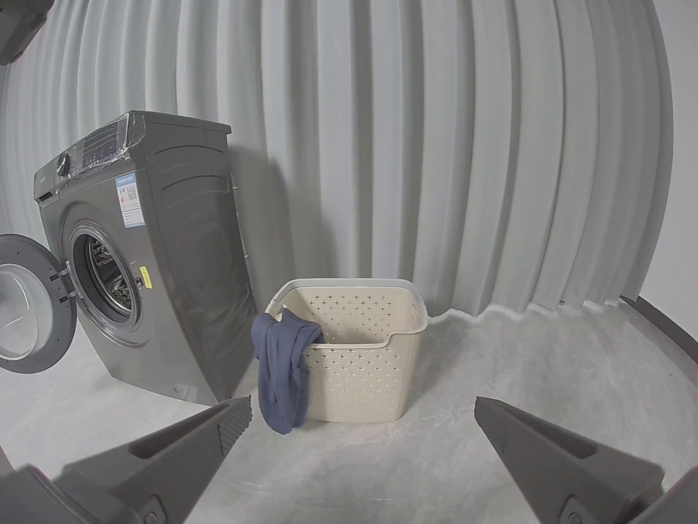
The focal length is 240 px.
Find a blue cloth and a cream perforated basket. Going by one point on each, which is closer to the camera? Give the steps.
Blue cloth: pixel (279, 341), depth ~ 47.5 cm
Cream perforated basket: pixel (373, 323), depth ~ 76.7 cm
Compare the depths: 47.5 < 76.7
Answer: blue cloth
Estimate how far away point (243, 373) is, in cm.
80.8
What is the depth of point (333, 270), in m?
1.075
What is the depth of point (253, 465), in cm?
51.8
